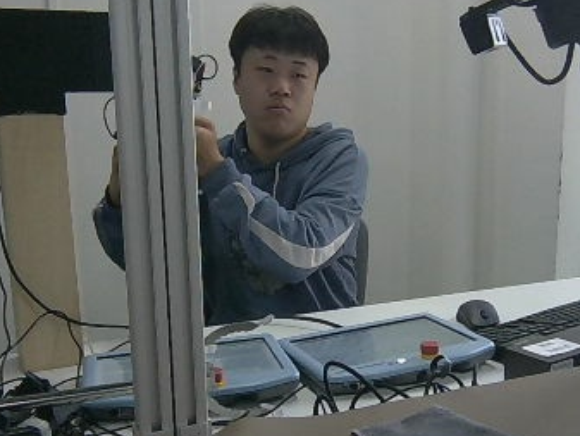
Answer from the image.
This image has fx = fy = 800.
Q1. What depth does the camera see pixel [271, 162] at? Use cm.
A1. Approximately 160.0 cm

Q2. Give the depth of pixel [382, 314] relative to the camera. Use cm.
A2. Approximately 151.8 cm

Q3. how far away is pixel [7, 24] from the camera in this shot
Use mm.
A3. Approximately 1194 mm

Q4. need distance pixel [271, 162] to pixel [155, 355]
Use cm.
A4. Approximately 92.3 cm

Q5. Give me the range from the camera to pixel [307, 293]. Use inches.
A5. Approximately 62.6 in

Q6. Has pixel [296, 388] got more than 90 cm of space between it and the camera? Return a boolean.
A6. True

